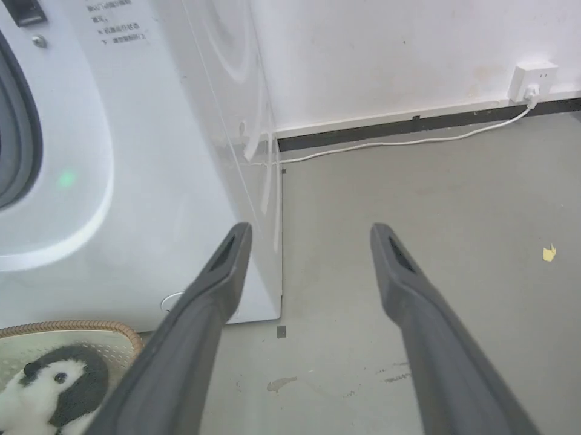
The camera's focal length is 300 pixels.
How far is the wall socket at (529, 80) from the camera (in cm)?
77.2
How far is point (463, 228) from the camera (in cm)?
60.5
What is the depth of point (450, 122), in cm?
82.0
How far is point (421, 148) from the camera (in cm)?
79.8
